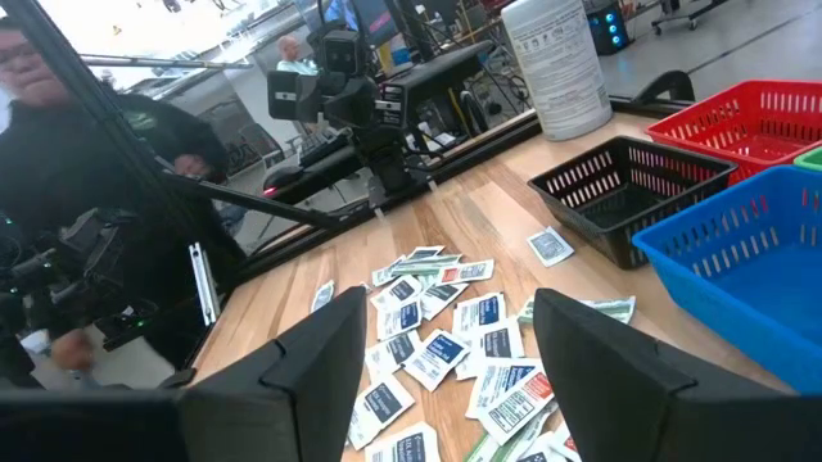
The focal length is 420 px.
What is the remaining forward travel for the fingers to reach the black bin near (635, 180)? Approximately 32.2cm.
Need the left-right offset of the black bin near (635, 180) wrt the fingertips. Close to 21.9cm right.
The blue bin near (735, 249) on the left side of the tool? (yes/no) no
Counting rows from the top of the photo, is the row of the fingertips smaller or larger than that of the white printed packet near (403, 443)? The row number is smaller for the fingertips.
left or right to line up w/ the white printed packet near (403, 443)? I'd say left.
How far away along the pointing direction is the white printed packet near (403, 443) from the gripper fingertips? Close to 12.1cm.
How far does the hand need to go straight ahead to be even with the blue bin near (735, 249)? The blue bin near (735, 249) is 17.0cm ahead.
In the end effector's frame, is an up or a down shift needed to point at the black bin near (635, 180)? Move the gripper down.
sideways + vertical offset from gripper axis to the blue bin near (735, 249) You'd move 21.5cm right and 5.7cm down.
